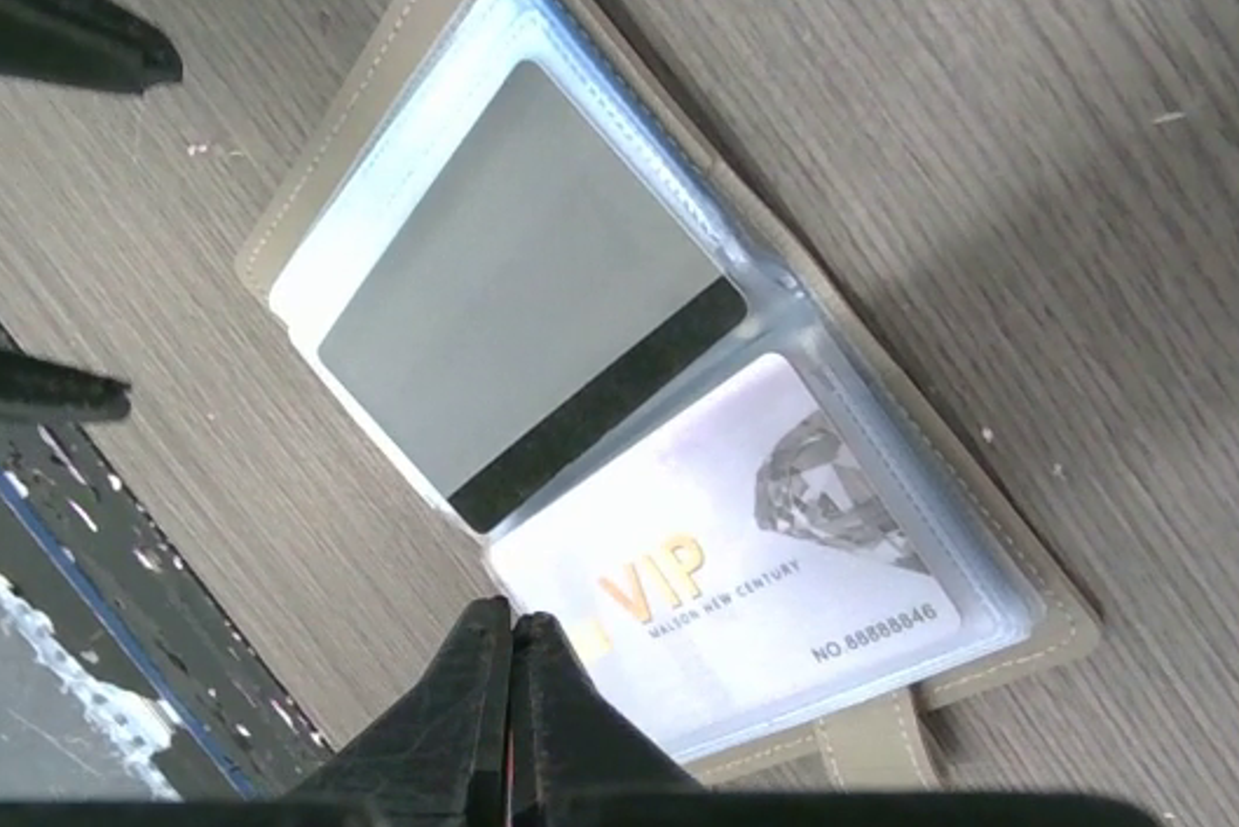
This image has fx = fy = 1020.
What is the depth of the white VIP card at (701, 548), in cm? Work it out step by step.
Physical size ~ 5.9 cm
Opposite edges: (631, 448), (816, 713)
Apparent size = sqrt((816 - 631)**2 + (713 - 448)**2) = 323 px
Depth = focal length * physical size / apparent size = 1020 * 5.9 / 323 = 18.6 cm
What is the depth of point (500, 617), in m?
0.140
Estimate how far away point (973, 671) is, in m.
0.181
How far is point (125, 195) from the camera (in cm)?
24.3
